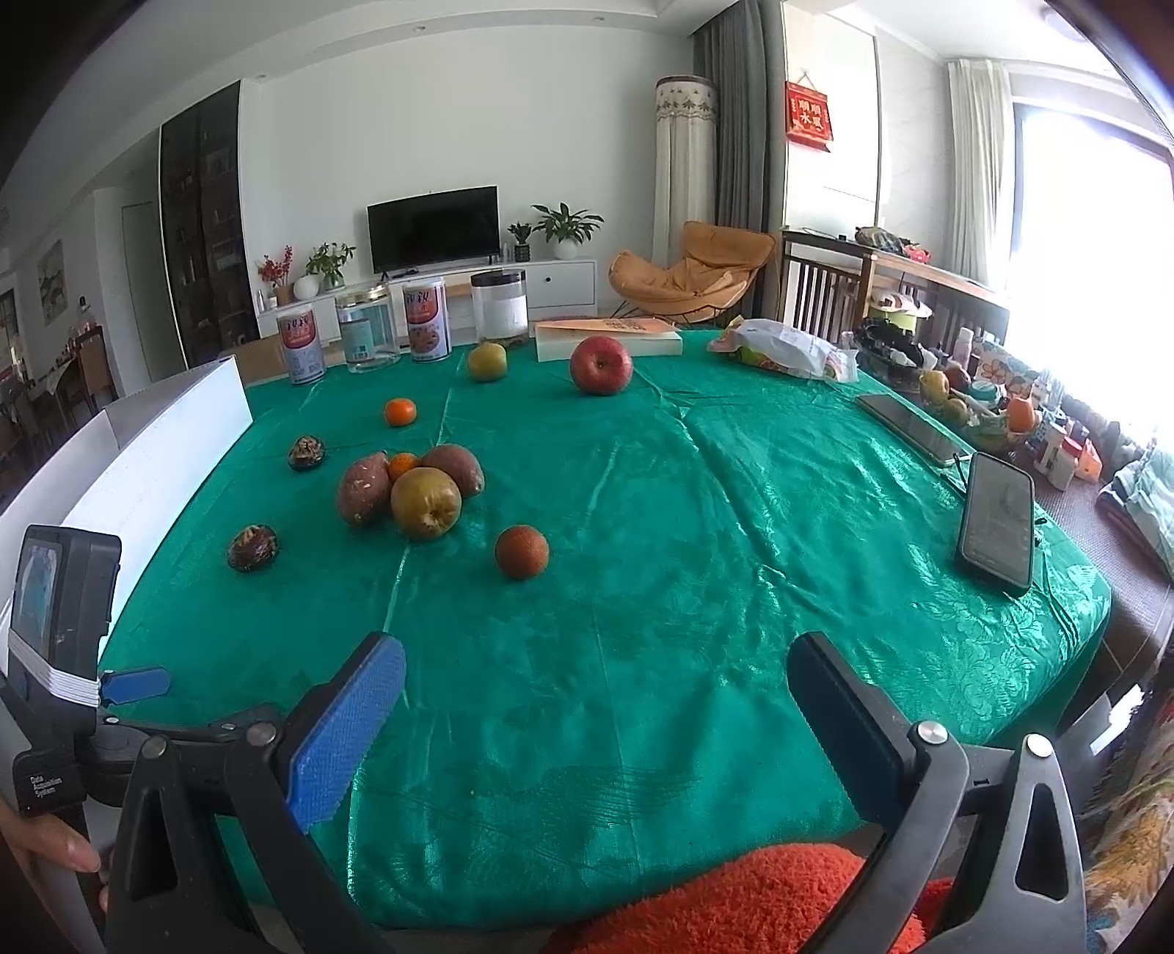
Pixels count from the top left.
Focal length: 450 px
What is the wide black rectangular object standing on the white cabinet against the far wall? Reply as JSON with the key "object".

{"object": "television"}

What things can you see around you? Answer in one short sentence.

I see assorted fruit, cans, jars, a phone and a plastic packet on a green tablecloth, with a TV, plants and a tan chair behind.

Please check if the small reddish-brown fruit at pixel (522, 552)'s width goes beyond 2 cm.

Yes.

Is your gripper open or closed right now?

It's open.

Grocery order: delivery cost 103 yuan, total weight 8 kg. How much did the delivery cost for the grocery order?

The delivery cost 103 yuan.

